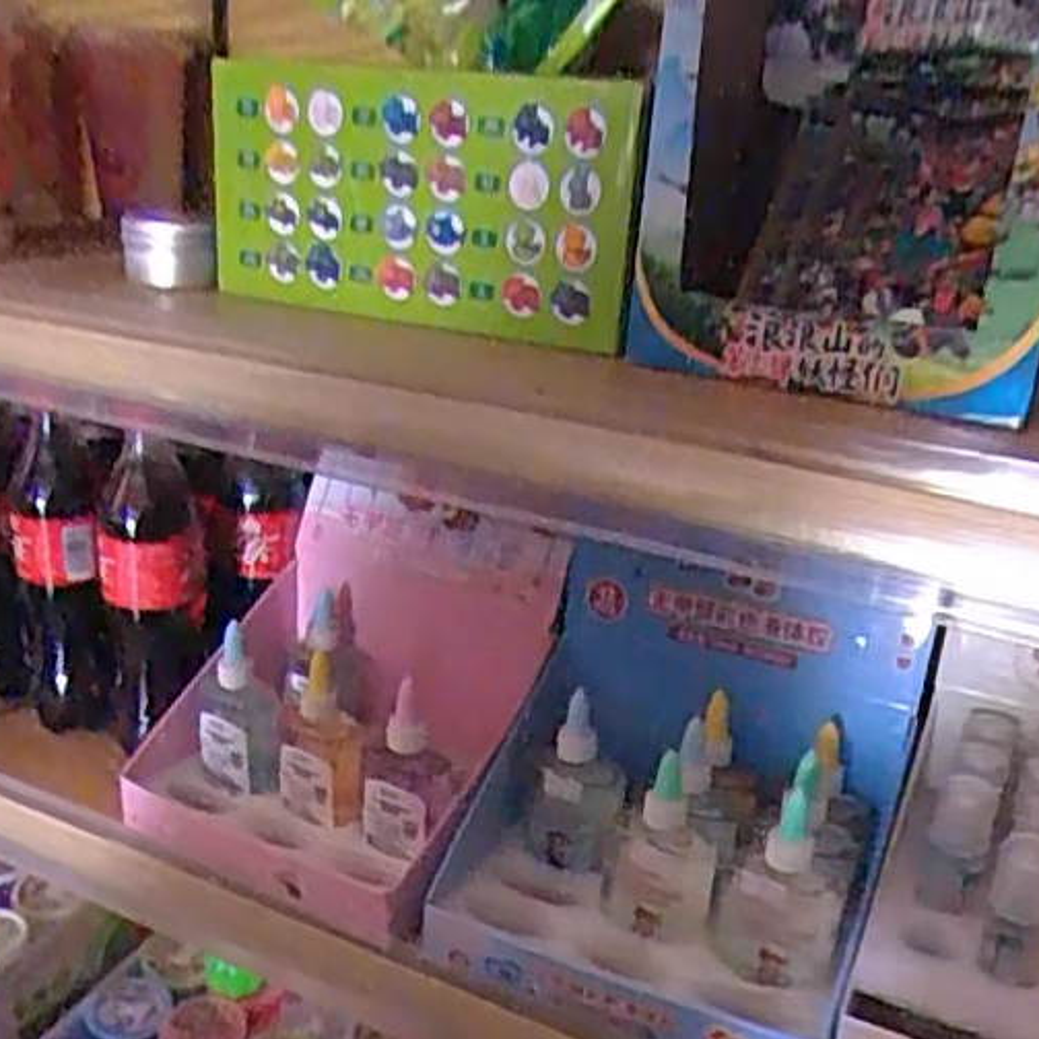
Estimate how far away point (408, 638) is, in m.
0.592
